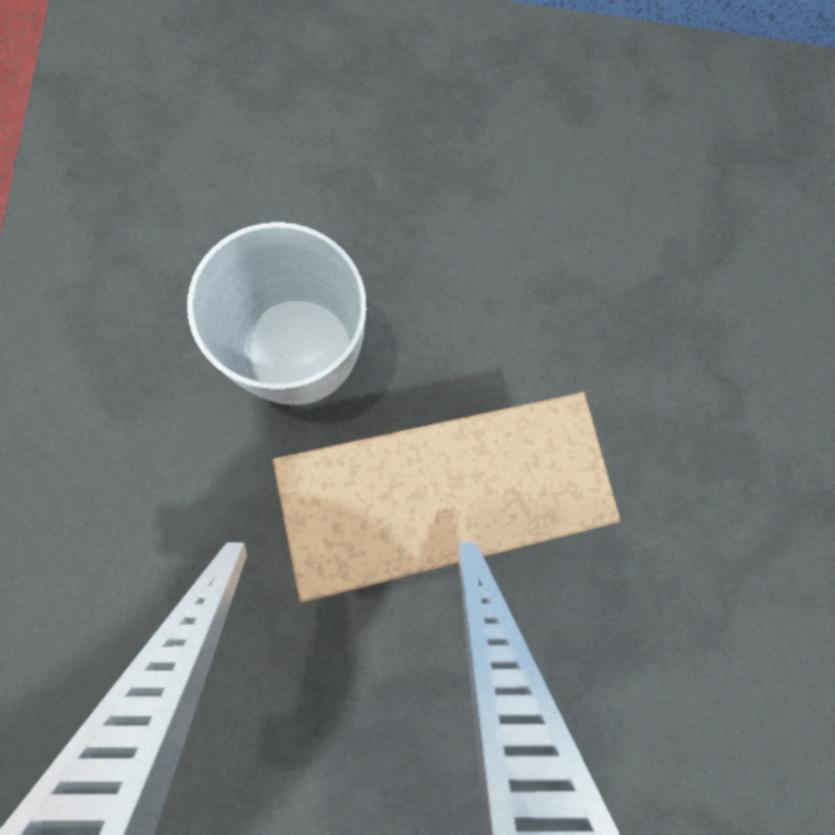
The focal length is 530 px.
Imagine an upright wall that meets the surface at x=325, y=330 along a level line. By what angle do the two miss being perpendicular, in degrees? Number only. 0
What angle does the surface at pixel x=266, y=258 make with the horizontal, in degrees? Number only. 87
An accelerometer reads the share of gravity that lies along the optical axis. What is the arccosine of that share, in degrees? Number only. 11
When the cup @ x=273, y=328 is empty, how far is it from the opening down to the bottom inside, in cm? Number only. 5
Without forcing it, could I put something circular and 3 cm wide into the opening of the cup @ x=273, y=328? yes
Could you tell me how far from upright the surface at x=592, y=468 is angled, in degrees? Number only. 90
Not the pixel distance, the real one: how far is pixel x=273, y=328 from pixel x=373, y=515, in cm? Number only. 11
